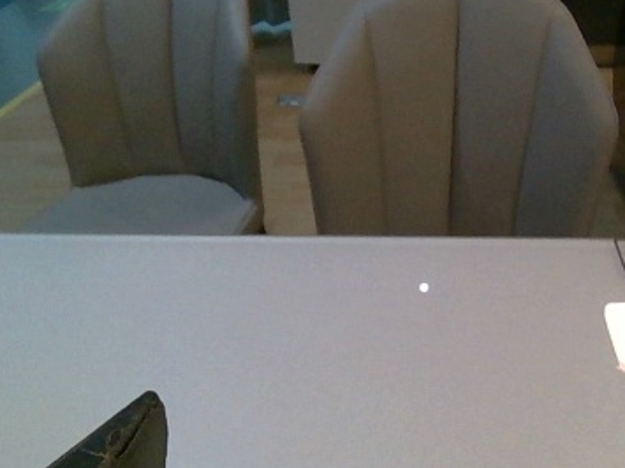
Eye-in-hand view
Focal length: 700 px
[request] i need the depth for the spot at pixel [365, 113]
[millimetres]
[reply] 1009 mm
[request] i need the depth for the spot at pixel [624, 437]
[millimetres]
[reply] 538 mm
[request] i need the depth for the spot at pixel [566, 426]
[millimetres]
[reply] 554 mm
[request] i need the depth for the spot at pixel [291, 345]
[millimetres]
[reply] 678 mm
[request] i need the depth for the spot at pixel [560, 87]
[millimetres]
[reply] 948 mm
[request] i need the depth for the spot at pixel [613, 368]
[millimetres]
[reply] 609 mm
